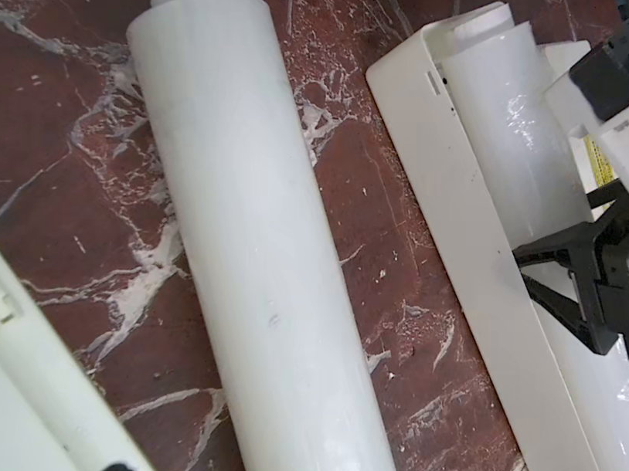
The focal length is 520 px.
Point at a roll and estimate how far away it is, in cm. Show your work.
Position in the image: (203, 43)
Edge pixels: (211, 343), (350, 305)
Apparent span = sqrt((350 - 211)^2 + (343 - 305)^2) = 144 px
True span ≈ 6.4 cm
Depth = focal length * true span / apparent span = 520 * 6.4 / 144 = 23.1 cm
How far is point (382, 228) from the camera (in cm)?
34.2
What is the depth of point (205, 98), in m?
0.224
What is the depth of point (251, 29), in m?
0.236
